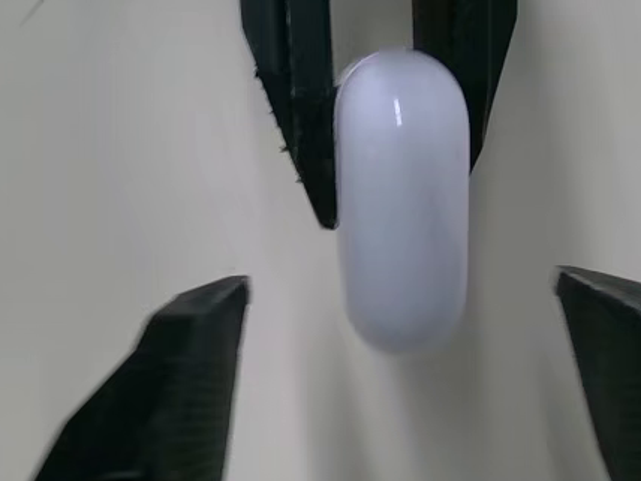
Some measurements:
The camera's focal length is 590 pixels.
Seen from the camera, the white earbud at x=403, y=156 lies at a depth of 9 cm.
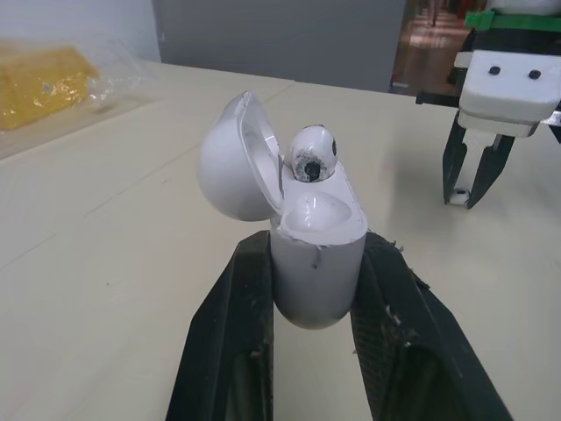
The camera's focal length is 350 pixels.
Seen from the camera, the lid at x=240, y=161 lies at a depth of 7 cm.
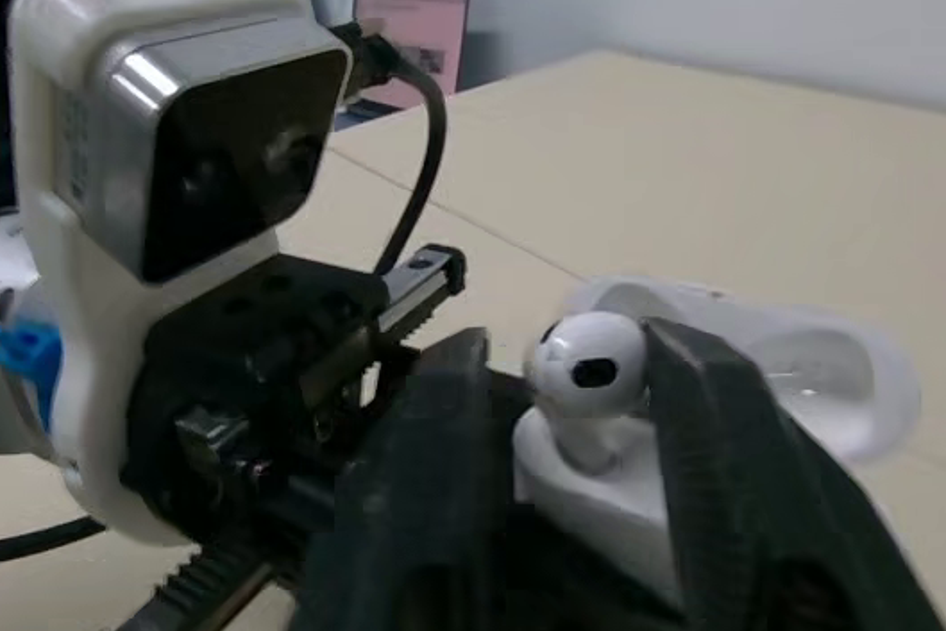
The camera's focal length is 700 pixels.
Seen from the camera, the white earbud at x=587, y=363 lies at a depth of 9 cm.
